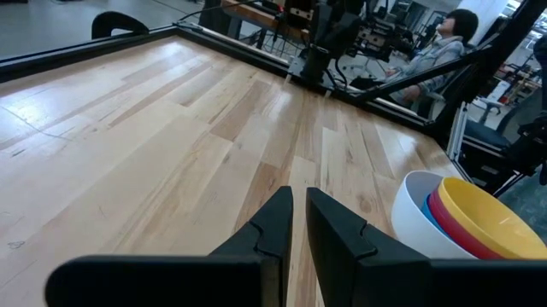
Relative distance to fingertips: is the blue bowl at pixel 426,203 or the yellow-orange bowl at pixel 483,216 closer?
the blue bowl
How far must the fingertips go to be at the larger white bowl at pixel 419,234?
23.4 cm
